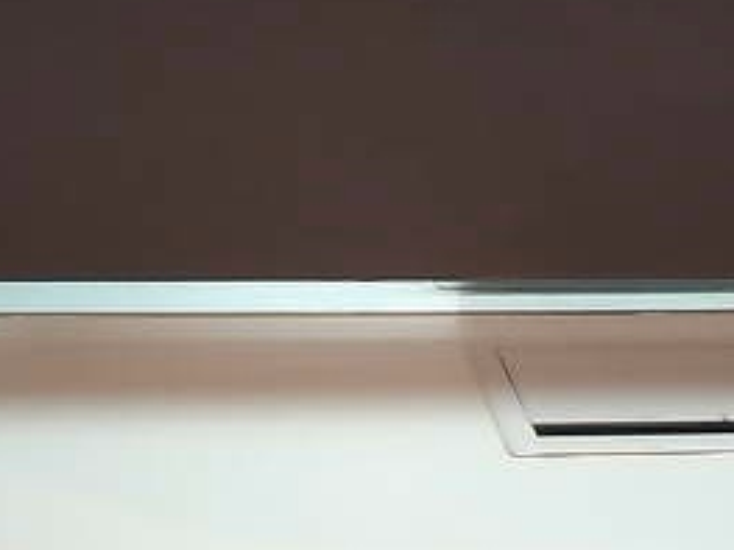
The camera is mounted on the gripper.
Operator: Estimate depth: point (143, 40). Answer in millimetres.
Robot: ~577 millimetres
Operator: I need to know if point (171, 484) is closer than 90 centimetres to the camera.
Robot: Yes
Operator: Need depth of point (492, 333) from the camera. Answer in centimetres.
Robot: ~62.8 centimetres
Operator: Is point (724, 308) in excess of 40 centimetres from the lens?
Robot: Yes
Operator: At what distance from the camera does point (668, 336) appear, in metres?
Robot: ~0.634 metres
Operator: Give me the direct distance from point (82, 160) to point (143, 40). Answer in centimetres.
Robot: ~6.4 centimetres
